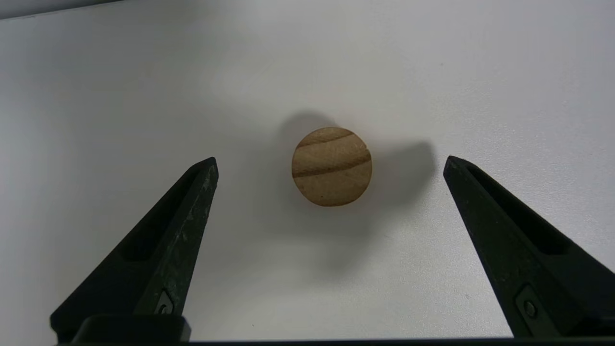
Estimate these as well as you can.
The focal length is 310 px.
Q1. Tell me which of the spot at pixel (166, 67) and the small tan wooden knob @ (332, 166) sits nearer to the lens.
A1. the small tan wooden knob @ (332, 166)

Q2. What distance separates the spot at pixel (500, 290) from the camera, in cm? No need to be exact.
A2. roughly 9 cm

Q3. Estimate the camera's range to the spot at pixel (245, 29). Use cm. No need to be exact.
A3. roughly 15 cm

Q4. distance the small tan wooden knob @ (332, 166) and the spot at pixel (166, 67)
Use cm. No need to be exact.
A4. roughly 10 cm

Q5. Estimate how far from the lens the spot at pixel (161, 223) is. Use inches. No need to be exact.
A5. roughly 3 in

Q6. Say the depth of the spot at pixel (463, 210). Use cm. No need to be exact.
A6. roughly 11 cm

